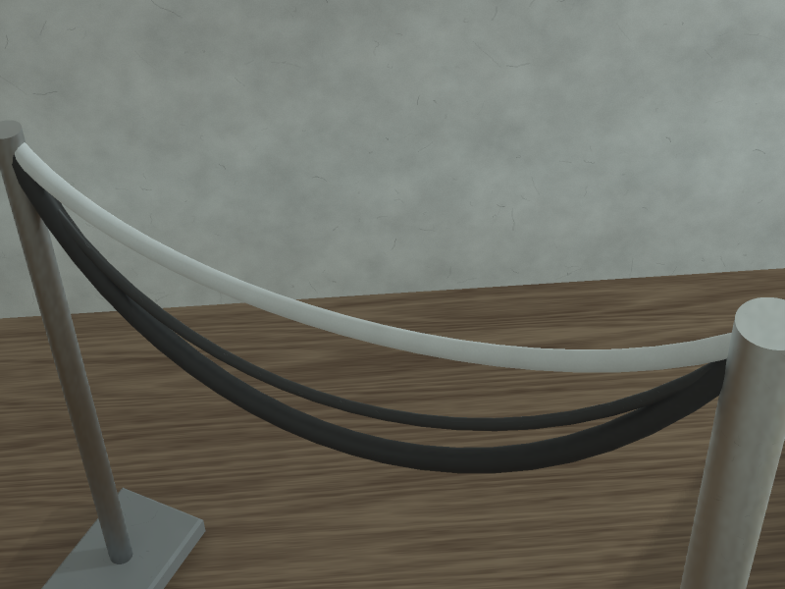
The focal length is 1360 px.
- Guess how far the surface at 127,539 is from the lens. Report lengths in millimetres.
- 808 mm.
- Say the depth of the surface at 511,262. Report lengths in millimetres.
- 1221 mm.
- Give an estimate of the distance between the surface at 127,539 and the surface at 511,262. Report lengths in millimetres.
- 521 mm.
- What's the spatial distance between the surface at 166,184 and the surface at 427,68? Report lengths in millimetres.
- 241 mm.
